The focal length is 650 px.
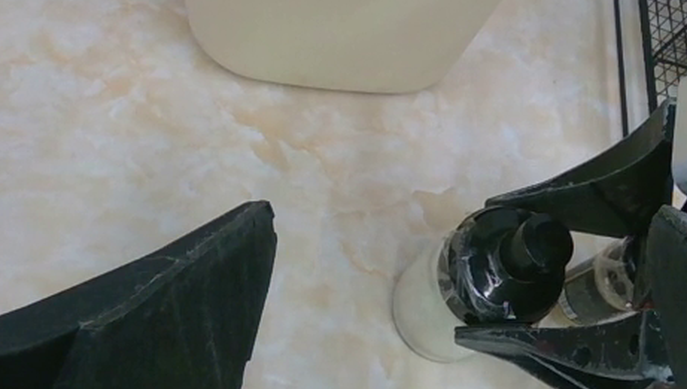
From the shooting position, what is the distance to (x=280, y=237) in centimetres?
39.5

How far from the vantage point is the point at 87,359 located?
85 millimetres

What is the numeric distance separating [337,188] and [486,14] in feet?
0.465

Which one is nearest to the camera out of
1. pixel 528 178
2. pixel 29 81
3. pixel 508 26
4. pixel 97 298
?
pixel 97 298

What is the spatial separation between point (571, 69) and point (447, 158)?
13.7cm

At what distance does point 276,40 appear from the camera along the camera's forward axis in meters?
0.371

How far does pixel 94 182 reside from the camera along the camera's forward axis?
38.9 centimetres

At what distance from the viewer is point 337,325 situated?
15.04 inches

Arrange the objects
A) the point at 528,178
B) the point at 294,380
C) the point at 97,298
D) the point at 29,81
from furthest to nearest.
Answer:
1. the point at 528,178
2. the point at 29,81
3. the point at 294,380
4. the point at 97,298

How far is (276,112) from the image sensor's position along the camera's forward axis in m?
0.423

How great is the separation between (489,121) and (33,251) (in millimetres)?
286

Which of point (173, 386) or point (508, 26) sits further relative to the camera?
point (508, 26)

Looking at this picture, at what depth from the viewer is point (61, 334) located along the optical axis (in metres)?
0.084

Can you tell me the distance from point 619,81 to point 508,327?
28.8cm

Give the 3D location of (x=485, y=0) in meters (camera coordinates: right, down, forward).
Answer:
(0.076, -0.104, 0.331)

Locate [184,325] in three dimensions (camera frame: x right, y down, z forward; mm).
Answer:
(-25, 21, 111)

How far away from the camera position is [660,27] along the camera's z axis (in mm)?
484

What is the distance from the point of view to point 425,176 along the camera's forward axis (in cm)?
42.4

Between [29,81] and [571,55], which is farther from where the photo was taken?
[571,55]

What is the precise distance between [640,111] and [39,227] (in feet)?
1.354

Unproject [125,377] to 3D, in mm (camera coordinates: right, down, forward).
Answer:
(-28, 24, 94)

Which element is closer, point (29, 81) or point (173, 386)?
point (173, 386)

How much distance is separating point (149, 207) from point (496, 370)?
22.3 centimetres
